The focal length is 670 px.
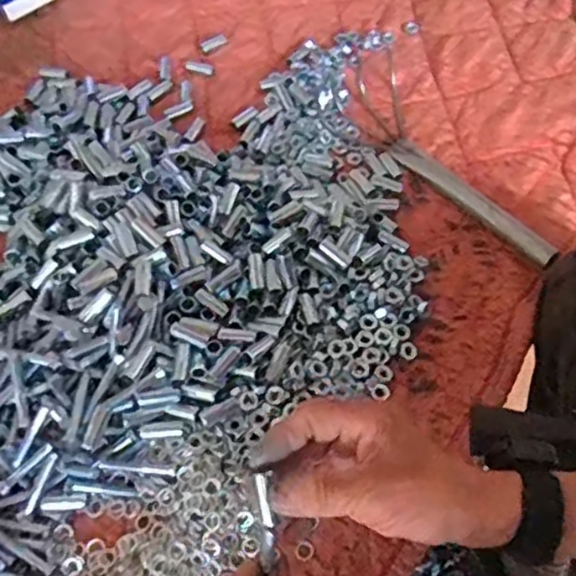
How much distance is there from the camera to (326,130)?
0.726 metres

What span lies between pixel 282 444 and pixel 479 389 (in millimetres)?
238

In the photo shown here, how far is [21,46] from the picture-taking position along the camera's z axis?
0.819 meters

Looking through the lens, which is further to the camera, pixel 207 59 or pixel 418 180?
pixel 207 59

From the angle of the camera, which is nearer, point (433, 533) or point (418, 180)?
point (433, 533)

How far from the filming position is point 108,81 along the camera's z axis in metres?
0.787

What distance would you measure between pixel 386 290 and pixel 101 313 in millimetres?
250

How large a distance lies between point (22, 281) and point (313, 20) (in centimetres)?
46.4

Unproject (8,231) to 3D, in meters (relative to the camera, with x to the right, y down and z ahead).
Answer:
(-0.261, -0.053, 0.665)

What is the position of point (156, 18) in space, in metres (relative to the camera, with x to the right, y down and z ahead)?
(-0.157, -0.329, 0.837)

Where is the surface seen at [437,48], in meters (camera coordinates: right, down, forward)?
(0.178, -0.285, 0.779)

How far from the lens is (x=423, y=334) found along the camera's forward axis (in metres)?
0.603

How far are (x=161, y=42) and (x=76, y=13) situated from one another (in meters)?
0.121

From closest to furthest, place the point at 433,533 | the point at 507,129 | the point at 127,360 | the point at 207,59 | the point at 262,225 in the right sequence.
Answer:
the point at 433,533
the point at 127,360
the point at 262,225
the point at 507,129
the point at 207,59

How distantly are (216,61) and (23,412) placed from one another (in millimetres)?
458

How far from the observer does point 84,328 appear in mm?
573

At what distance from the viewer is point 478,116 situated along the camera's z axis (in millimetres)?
729

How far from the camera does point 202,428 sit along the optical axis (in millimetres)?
556

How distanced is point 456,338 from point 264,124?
12.57 inches

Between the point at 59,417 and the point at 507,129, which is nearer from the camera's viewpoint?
the point at 59,417

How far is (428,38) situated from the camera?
79.2 centimetres

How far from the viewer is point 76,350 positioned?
0.558 meters

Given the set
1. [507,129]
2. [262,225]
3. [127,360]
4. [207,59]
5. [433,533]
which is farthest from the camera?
[207,59]
